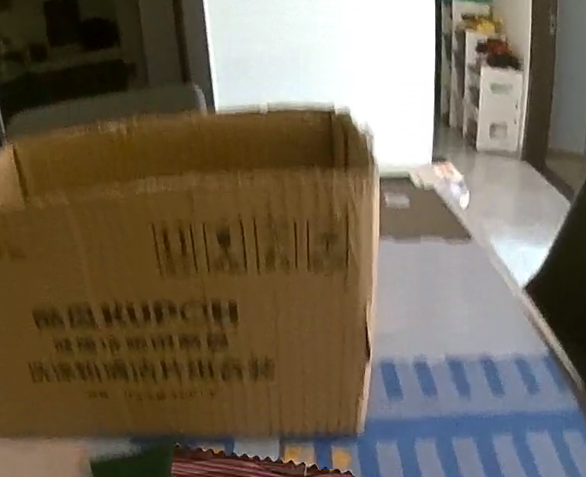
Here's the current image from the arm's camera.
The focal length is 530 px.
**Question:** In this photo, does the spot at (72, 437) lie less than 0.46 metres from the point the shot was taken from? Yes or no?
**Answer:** Yes.

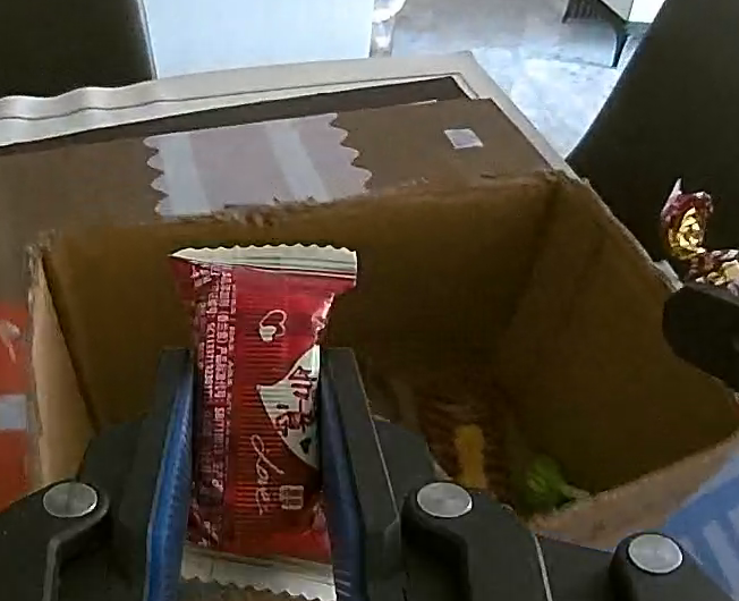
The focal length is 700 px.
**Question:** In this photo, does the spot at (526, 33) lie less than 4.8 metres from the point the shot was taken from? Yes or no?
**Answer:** Yes.

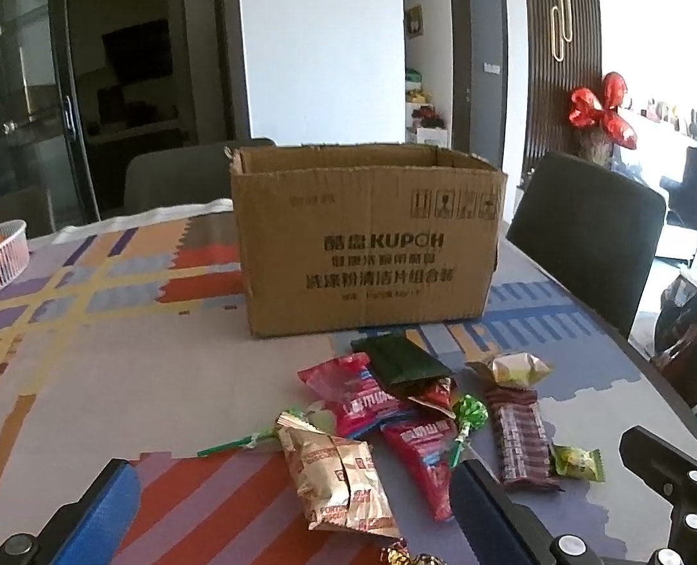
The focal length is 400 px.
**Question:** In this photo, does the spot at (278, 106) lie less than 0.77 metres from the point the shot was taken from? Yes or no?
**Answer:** No.

